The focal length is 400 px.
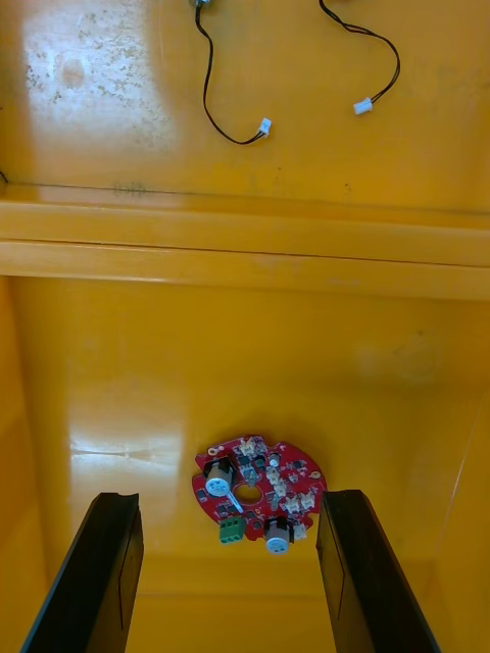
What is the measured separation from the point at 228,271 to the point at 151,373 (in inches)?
4.49

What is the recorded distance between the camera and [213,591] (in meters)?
0.317

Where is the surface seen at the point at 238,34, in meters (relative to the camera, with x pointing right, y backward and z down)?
(0.002, -0.196, -0.139)

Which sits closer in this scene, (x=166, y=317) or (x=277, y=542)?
(x=166, y=317)

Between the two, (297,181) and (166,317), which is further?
(166,317)

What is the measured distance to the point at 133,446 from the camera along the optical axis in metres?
0.273

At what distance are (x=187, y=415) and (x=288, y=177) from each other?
0.161 metres

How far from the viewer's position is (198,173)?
21.7 cm

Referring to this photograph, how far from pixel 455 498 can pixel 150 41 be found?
35.1 cm

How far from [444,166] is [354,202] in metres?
0.052

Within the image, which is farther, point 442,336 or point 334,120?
point 442,336

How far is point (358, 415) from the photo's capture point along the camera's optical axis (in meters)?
0.267

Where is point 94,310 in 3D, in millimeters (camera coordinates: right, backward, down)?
(-85, -242, -4)

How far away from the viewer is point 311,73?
0.202 meters

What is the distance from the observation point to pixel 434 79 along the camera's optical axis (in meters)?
0.203

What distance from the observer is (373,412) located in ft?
0.876

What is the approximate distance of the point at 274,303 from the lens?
24.1 centimetres

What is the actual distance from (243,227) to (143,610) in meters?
0.311

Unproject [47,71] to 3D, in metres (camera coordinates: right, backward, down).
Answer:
(-0.095, -0.200, -0.123)

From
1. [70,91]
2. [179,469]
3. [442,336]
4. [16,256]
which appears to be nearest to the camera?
[16,256]

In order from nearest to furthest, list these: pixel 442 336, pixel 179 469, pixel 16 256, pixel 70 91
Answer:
pixel 16 256 < pixel 70 91 < pixel 442 336 < pixel 179 469

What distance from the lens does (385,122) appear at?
210mm

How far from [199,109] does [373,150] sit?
9.5 cm
